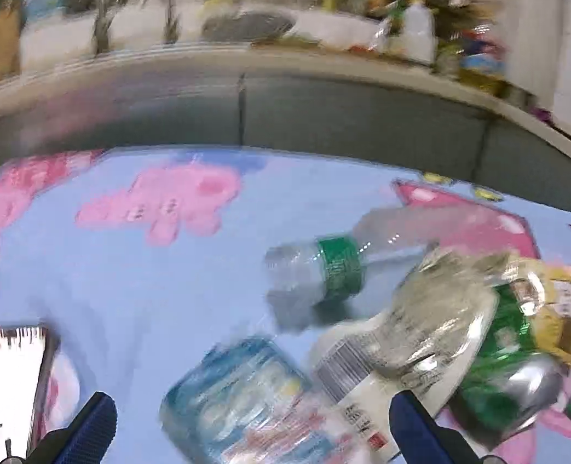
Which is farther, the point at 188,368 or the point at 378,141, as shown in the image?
the point at 378,141

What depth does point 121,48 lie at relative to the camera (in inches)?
33.87

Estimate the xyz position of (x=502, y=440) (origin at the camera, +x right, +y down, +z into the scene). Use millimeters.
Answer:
(151, 126, 157)

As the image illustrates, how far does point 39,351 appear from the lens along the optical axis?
16.9 cm

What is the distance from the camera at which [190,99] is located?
60.0cm

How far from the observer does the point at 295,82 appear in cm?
65.2

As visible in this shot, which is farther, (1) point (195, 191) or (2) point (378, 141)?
(2) point (378, 141)

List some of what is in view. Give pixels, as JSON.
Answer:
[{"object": "clear bottle", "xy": [322, 266]}]

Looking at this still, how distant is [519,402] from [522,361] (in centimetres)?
2.4

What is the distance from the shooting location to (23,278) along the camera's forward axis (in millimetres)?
230

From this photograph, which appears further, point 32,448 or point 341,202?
point 341,202

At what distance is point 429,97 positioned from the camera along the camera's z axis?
2.540 ft

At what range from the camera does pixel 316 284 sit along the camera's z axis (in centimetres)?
20.2

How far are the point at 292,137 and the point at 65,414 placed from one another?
2.200 ft

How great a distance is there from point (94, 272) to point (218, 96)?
478mm

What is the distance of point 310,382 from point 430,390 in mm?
68

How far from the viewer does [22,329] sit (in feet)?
0.59

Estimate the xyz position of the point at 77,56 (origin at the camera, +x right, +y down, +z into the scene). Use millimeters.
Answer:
(-625, -605, 822)
